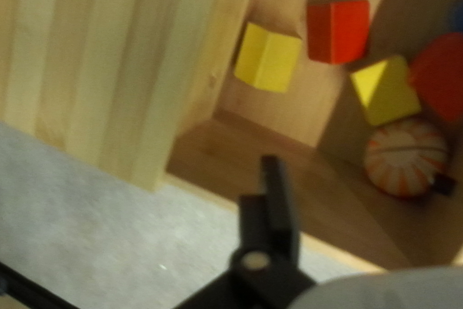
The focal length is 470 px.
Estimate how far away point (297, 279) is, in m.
0.100
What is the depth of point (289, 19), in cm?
34.6
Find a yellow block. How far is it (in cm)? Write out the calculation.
Location: (268, 56)
Endpoints: (257, 88), (275, 33)
Span in the image = √((275 − 257)² + (88 − 33)²) = 58 px
Real span ≈ 4.1 cm
Distance = focal length × real span / span in the image = 470 × 4.1 / 58 = 33.2 cm
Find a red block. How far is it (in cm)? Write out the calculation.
Location: (337, 18)
Endpoints: (337, 1), (339, 63)
Span in the image = √((339 − 337)² + (63 − 1)²) = 62 px
Real span ≈ 4.1 cm
Distance = focal length × real span / span in the image = 470 × 4.1 / 62 = 31.1 cm
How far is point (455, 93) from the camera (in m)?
0.296
